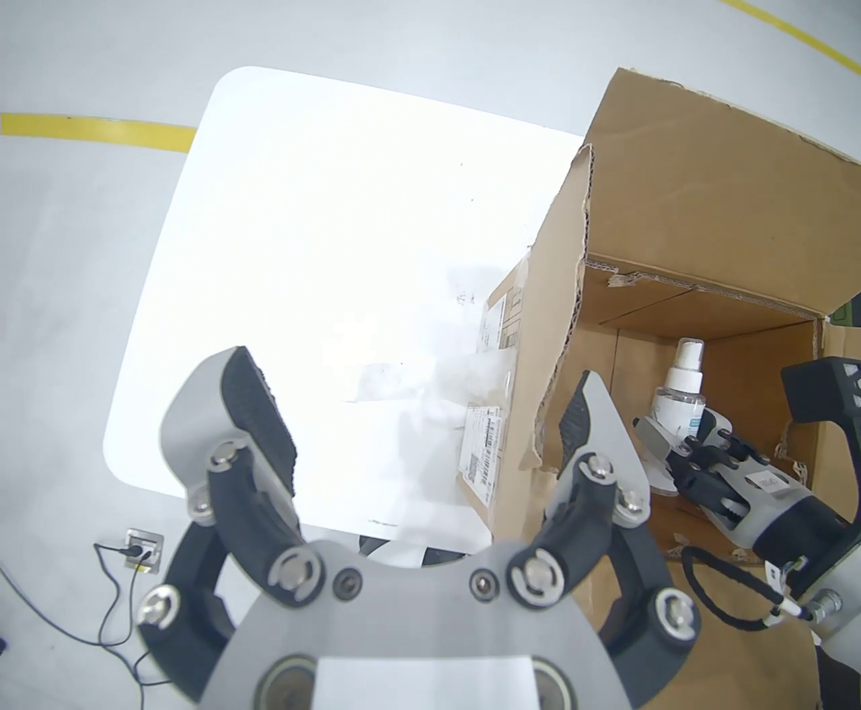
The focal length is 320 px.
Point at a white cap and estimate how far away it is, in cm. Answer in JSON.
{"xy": [686, 378], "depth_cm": 27.6}
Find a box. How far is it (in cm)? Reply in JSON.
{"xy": [695, 218], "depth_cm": 22.6}
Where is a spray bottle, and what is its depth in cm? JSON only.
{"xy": [677, 405], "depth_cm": 27.5}
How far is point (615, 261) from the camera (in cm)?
26.7
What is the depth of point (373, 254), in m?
0.421
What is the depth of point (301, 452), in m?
0.393
